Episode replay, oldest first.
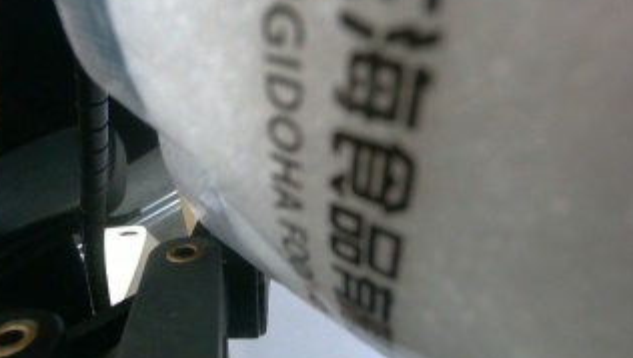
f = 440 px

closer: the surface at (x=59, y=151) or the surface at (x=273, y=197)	The surface at (x=273, y=197)
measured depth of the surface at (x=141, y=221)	1255 millimetres
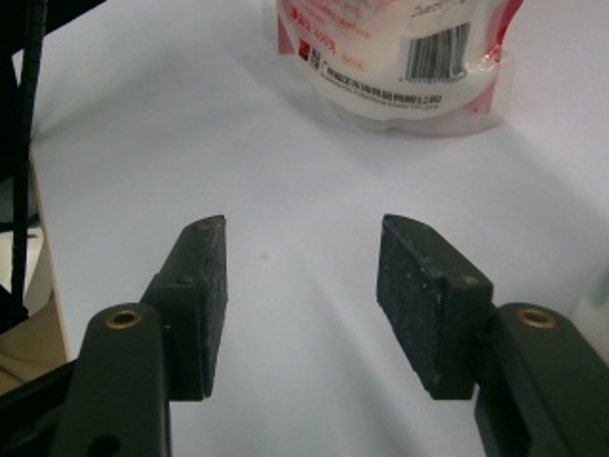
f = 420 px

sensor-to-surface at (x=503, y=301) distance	157 millimetres
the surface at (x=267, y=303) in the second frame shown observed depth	177 millimetres
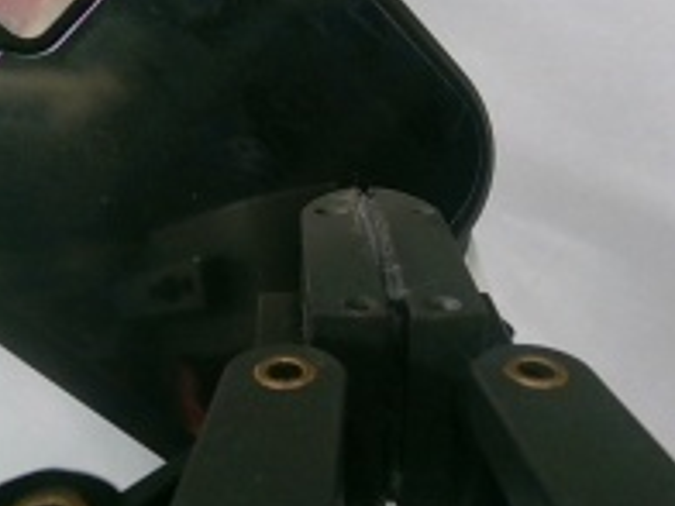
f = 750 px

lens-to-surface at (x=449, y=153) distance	146 millimetres
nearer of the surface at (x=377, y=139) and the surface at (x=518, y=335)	The surface at (x=377, y=139)
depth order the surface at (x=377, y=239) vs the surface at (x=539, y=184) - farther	The surface at (x=539, y=184)
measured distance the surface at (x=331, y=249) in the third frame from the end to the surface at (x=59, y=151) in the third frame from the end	268 millimetres
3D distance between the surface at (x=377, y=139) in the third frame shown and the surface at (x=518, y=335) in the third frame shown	94 millimetres
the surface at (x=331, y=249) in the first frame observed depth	63 millimetres
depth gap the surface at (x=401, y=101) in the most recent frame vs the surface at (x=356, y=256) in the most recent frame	40 millimetres
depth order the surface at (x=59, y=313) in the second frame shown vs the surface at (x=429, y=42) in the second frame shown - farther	The surface at (x=59, y=313) in the second frame shown
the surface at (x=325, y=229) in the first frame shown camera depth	62 millimetres
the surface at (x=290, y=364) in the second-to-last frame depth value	162 millimetres
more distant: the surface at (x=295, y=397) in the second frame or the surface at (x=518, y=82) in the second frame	The surface at (x=518, y=82) in the second frame
